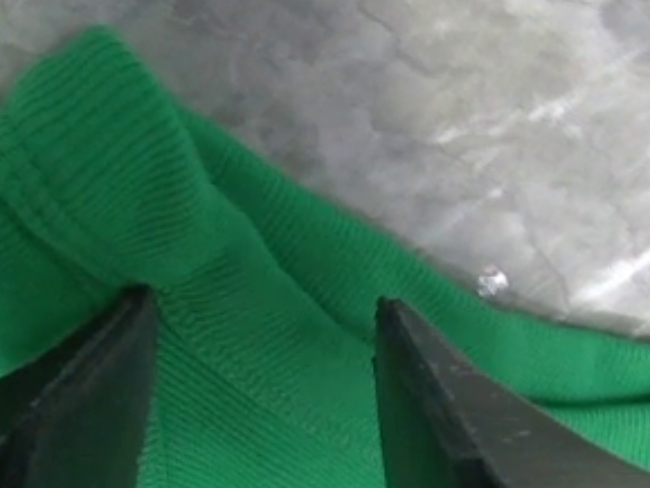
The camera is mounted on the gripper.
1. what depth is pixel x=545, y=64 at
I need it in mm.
149 mm or so.
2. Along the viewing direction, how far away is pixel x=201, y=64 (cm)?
13.1 cm from the camera.
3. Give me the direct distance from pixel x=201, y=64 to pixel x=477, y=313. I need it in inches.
About 2.9 in apart.
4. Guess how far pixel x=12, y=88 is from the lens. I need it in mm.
I'd estimate 123 mm.
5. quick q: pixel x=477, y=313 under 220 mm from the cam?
yes
